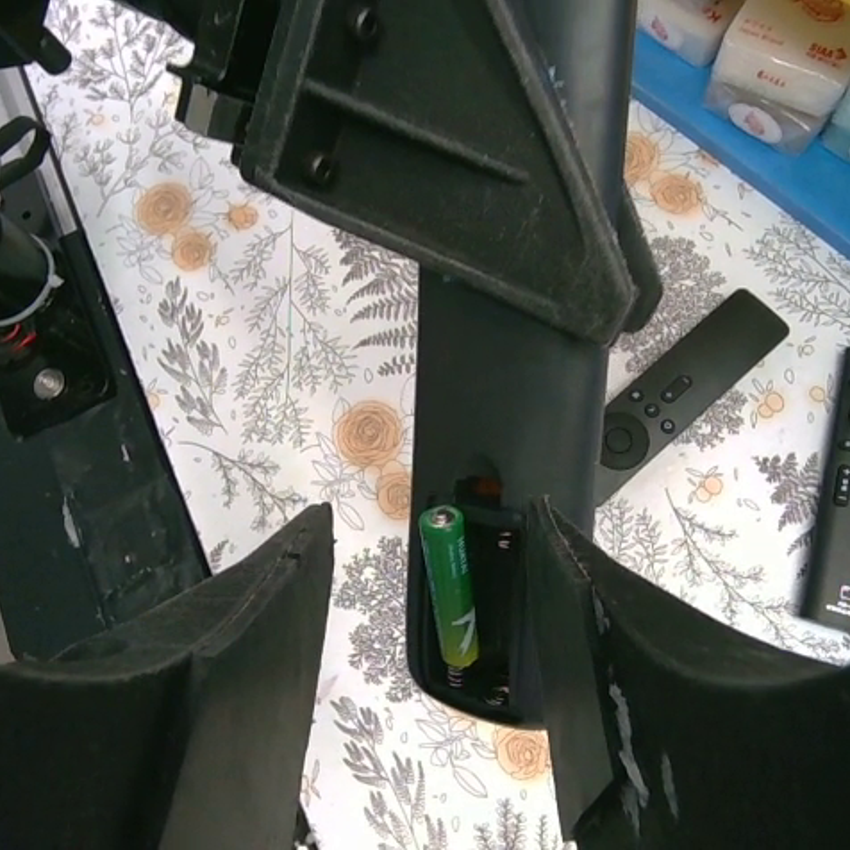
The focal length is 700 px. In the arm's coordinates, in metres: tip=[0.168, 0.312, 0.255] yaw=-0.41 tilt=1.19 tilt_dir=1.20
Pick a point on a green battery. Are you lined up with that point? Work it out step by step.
Green battery: pixel (441, 524)
Spot straight below the gripper: (435, 529)
Offset right in the picture ≈ 0.001 m
Offset up in the picture ≈ 0.002 m
Picture right, in the arm's axes = (cos(yaw), sin(yaw)) = (cos(-0.41), sin(-0.41)) = (0.917, -0.399)
Picture up, in the arm's axes = (-sin(yaw), cos(yaw)) = (0.399, 0.917)
Move = offset right × picture right + offset up × picture up = 0.001 × (0.917, -0.399) + 0.002 × (0.399, 0.917) = (0.002, 0.001) m
Target = tip + move = (0.168, 0.312) + (0.002, 0.001) = (0.170, 0.313) m
Distance to move = √(0.002² + 0.001²) = 0.002 m
Lined up (within 0.02 m)? 0.002 < 0.02, so yes
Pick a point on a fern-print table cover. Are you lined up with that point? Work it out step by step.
Fern-print table cover: pixel (270, 324)
Spot straight below the gripper: (435, 529)
Offset right in the picture ≈ -0.127 m
Offset up in the picture ≈ 0.168 m
Picture right, in the arm's axes = (cos(yaw), sin(yaw)) = (cos(-0.41), sin(-0.41)) = (0.917, -0.399)
Picture up, in the arm's axes = (-sin(yaw), cos(yaw)) = (0.399, 0.917)
Move = offset right × picture right + offset up × picture up = -0.127 × (0.917, -0.399) + 0.168 × (0.399, 0.917) = (-0.049, 0.205) m
Target = tip + move = (0.168, 0.312) + (-0.049, 0.205) = (0.119, 0.517) m
Distance to move = √((-0.049)² + 0.205²) = 0.211 m
Lined up (within 0.02 m)? 0.211 ≥ 0.02, so no
